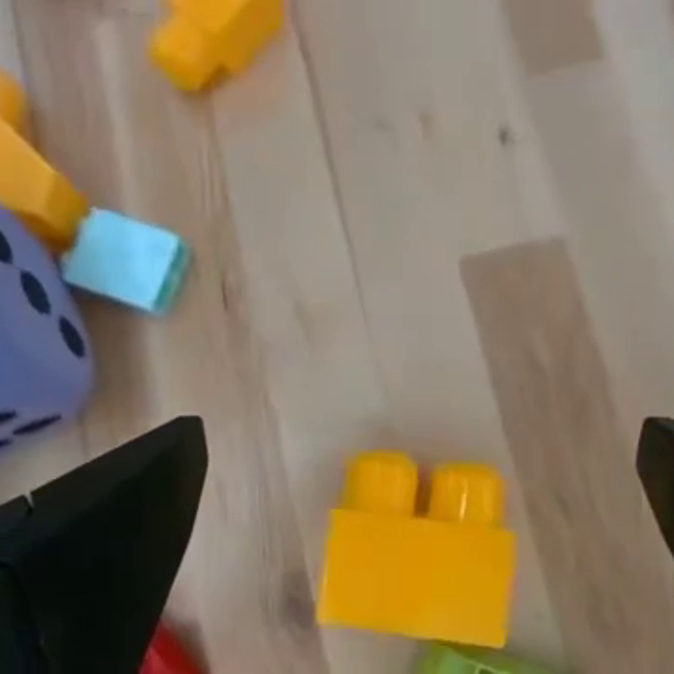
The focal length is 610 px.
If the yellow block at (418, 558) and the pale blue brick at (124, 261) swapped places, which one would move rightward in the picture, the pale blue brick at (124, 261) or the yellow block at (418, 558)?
the pale blue brick
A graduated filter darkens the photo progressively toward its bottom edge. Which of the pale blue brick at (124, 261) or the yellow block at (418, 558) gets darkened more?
the yellow block
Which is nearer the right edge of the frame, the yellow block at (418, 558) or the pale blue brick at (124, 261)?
the yellow block
